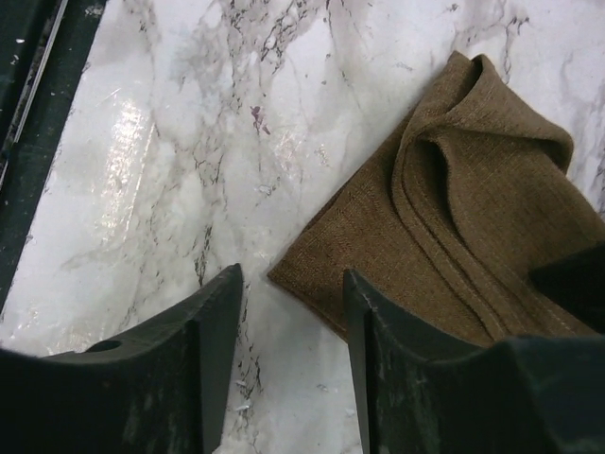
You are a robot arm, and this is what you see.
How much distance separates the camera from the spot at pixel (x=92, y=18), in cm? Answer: About 16 cm.
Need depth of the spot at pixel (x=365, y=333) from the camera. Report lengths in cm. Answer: About 9 cm.
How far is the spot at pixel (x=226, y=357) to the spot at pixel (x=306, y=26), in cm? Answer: About 16 cm.
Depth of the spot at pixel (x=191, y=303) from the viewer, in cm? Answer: About 11 cm.
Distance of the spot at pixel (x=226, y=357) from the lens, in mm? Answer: About 119 mm.
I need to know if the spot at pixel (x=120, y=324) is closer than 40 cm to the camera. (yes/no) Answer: Yes.
